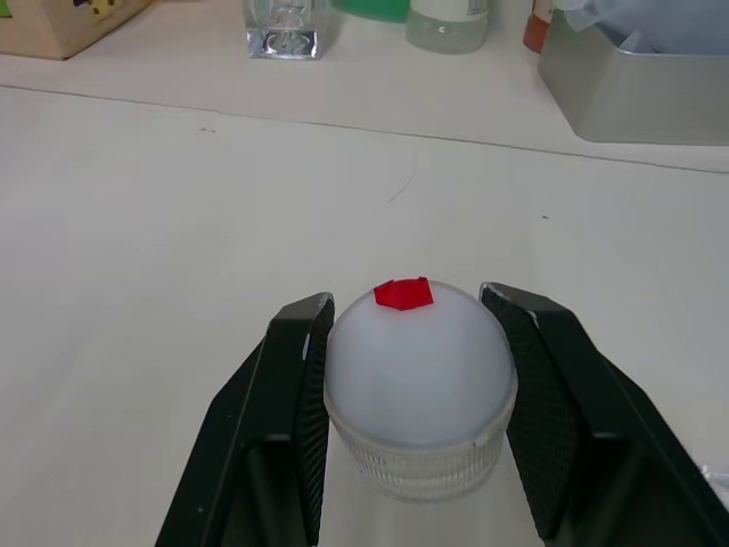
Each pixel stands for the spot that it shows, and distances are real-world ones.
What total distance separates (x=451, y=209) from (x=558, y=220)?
51 millimetres

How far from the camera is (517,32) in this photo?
1.208 feet

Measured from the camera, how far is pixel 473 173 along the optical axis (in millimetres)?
234

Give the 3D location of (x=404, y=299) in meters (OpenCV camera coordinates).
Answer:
(0.008, 0.006, 0.084)

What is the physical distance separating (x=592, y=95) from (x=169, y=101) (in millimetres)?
252

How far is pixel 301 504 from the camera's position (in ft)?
0.205

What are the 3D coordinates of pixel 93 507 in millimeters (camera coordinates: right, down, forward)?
(-72, 64, 118)

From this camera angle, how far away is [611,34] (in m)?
0.247

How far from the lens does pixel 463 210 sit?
0.213 m

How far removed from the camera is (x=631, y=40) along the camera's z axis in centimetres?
23.4

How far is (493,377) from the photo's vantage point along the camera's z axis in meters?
0.075

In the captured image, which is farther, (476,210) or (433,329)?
(476,210)

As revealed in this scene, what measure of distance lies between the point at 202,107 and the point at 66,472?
215mm

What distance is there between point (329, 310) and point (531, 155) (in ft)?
0.654

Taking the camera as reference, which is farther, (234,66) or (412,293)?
(234,66)

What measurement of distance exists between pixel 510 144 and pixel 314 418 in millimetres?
228

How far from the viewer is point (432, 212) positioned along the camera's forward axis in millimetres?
211

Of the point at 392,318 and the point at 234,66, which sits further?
the point at 234,66

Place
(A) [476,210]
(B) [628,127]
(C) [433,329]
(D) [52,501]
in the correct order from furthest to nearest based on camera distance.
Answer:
1. (B) [628,127]
2. (A) [476,210]
3. (D) [52,501]
4. (C) [433,329]

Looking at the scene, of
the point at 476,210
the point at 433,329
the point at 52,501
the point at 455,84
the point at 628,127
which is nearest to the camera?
the point at 433,329

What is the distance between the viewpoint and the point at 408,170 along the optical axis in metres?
0.234

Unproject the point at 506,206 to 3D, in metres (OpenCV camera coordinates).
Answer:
(0.068, -0.030, 0.216)
